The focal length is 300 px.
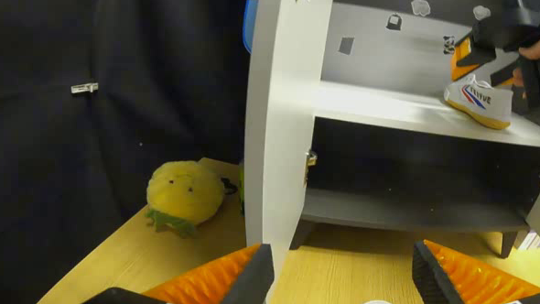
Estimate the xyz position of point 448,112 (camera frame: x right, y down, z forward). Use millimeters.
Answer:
(332, -78, 468)

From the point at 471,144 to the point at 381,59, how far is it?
1.101 feet

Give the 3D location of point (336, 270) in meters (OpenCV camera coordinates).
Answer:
(0.108, 0.253, 0.493)

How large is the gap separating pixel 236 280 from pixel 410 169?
1.953 ft

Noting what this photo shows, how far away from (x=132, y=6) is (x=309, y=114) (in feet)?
2.59

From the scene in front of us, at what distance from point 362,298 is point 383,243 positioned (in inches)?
6.67

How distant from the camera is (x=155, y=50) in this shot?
819mm

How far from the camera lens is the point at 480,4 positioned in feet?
1.53

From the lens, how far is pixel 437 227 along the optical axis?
422 millimetres

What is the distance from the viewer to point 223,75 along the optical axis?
81.2 cm

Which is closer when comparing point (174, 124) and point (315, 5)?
point (315, 5)

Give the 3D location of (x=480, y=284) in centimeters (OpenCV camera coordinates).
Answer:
(7.9, 6.7, 8.5)

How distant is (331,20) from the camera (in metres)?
0.59

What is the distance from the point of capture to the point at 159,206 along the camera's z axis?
1.818ft

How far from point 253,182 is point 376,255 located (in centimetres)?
44.0

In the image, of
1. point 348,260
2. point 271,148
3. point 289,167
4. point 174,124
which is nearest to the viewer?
point 271,148

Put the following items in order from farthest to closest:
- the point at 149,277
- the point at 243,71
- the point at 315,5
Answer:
the point at 243,71 > the point at 149,277 > the point at 315,5

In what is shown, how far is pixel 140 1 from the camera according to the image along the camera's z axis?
29.88 inches

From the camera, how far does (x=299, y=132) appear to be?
12.15 inches

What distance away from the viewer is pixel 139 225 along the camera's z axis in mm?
576

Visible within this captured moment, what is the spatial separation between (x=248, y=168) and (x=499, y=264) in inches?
23.03

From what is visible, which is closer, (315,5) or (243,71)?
(315,5)
